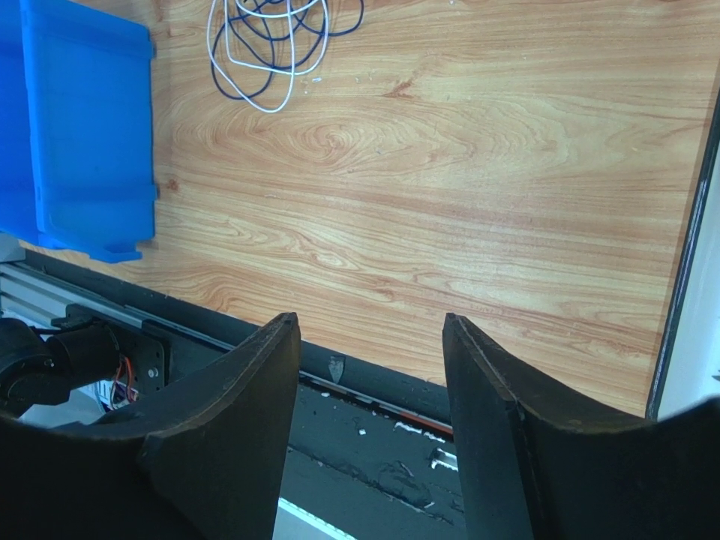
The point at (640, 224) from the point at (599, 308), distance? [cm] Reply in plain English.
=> The vector from the point at (640, 224) to the point at (599, 308) has a length of 5.3 centimetres.
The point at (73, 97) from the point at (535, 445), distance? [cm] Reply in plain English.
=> The vector from the point at (73, 97) to the point at (535, 445) has a length of 47.7 centimetres.
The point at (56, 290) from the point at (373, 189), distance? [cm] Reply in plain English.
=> The vector from the point at (56, 290) to the point at (373, 189) has a length of 51.1 centimetres.
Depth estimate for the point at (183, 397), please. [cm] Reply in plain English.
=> The point at (183, 397) appears at a camera distance of 8.5 centimetres.
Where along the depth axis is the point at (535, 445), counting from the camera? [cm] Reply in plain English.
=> The estimated depth of the point at (535, 445) from the camera is 6.2 centimetres.
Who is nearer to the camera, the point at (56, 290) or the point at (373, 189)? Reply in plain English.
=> Measured from the camera, the closer of the point at (56, 290) and the point at (373, 189) is the point at (373, 189).
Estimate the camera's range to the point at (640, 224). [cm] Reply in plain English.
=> The z-distance from the camera to the point at (640, 224) is 26.4 centimetres.
